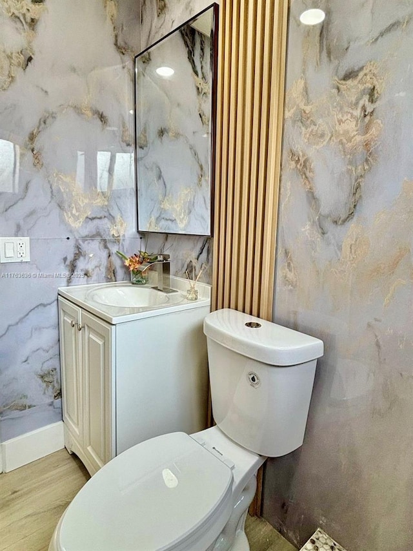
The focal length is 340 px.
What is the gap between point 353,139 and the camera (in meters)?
1.05

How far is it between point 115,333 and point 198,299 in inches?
18.0

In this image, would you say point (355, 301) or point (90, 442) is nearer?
point (355, 301)

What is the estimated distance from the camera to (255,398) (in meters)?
1.13

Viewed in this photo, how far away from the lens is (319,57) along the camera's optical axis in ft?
3.66

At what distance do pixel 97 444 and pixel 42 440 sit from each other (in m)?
0.49

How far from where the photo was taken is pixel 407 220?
3.11 feet

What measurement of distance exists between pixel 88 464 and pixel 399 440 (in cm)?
129

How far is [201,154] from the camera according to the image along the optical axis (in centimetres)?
159

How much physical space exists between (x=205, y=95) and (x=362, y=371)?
1285 mm

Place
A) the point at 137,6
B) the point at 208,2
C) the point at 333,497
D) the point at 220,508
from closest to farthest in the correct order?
the point at 220,508
the point at 333,497
the point at 208,2
the point at 137,6

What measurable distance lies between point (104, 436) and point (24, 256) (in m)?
0.90

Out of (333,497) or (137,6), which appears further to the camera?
(137,6)

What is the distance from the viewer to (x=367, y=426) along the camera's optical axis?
1.07 metres

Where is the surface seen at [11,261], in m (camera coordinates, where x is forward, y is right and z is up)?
(1.60, -0.91, 0.07)

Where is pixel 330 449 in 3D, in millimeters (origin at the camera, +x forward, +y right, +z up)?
(1180, 423, -594)

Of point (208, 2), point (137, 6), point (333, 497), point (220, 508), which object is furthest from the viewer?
point (137, 6)

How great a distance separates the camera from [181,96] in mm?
1661

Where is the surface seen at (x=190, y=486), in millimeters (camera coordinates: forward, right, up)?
(964, -44, -590)

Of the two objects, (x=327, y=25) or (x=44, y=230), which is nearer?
(x=327, y=25)

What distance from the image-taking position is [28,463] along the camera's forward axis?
173 cm

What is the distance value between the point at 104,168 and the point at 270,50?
3.34 feet

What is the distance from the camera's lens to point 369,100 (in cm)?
100
